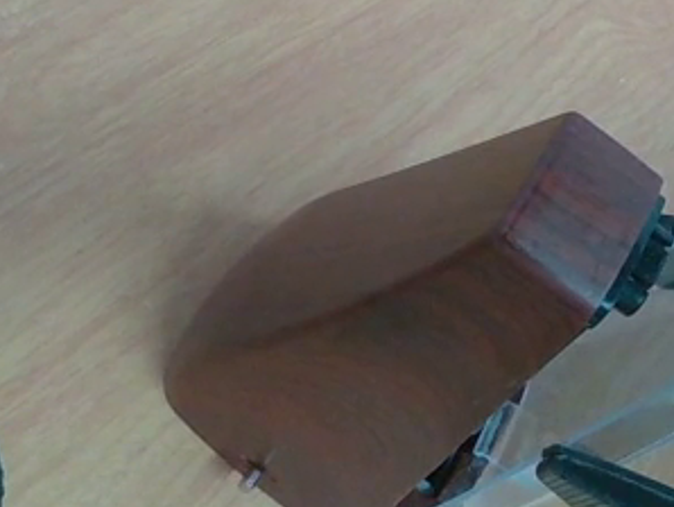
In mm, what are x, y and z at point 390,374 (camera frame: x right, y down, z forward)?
(13, 29, 221)

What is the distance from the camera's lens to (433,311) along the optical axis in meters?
0.193

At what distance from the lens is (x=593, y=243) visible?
0.169m

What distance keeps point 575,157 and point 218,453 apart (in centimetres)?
20.4

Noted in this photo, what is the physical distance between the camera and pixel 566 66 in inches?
17.17

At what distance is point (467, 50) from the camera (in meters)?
0.422

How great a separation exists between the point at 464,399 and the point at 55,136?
0.216 m

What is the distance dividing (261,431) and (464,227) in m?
0.136

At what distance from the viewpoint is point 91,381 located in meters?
0.328

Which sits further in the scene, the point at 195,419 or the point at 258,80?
the point at 258,80

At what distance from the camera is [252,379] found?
0.270 meters

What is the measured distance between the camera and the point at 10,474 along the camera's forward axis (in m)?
0.312

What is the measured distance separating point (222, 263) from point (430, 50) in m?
0.148

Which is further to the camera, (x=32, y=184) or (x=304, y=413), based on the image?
(x=32, y=184)

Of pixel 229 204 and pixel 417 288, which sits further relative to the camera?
pixel 229 204

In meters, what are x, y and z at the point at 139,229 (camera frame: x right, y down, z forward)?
(-0.077, -0.010, 0.349)

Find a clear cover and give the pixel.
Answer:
(663,361)

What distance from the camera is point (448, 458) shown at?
9.36 inches
